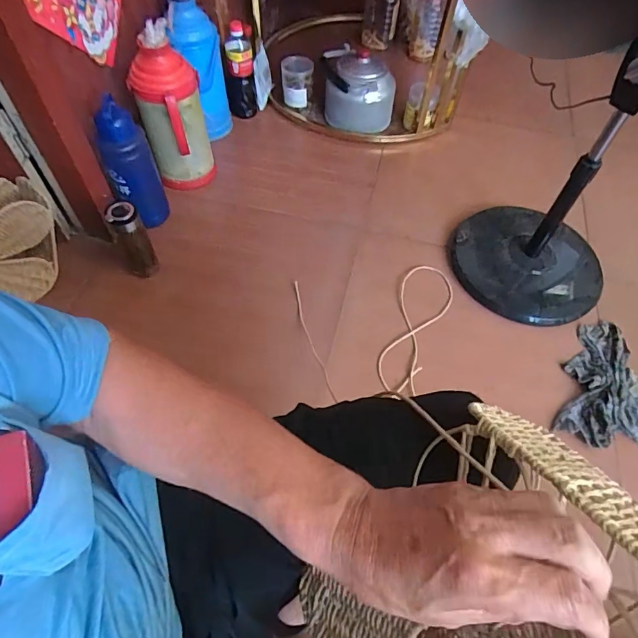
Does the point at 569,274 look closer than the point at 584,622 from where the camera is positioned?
No

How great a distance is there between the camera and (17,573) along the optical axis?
10.39 inches

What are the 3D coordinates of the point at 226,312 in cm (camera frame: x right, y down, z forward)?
(-20.9, -1.6, 103.4)

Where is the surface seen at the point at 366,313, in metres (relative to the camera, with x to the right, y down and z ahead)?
(0.110, -0.013, 1.047)

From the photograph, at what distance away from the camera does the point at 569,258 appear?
1179 millimetres

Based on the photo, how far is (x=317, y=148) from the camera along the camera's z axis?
131.4 centimetres

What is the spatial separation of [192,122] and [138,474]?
0.896m

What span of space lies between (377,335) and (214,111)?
29.80 inches

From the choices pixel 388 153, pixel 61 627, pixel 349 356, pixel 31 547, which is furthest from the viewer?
pixel 388 153

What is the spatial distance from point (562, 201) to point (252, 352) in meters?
0.747

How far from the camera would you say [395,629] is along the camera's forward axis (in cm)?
37.3

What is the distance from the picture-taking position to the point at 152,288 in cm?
107.8

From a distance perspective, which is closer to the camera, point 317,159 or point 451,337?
point 451,337

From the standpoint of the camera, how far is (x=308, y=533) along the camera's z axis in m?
0.292

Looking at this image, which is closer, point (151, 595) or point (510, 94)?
point (151, 595)

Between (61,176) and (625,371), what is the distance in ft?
4.151

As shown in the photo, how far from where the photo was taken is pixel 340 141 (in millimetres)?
1321

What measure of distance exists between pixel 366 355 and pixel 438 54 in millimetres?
902

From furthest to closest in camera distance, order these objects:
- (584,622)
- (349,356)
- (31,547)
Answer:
(349,356) > (31,547) > (584,622)

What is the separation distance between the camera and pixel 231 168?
1.242 metres

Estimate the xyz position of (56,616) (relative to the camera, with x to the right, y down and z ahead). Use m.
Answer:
(-0.163, 0.184, 0.292)

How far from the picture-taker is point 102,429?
34.8 cm

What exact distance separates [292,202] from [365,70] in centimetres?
45.5
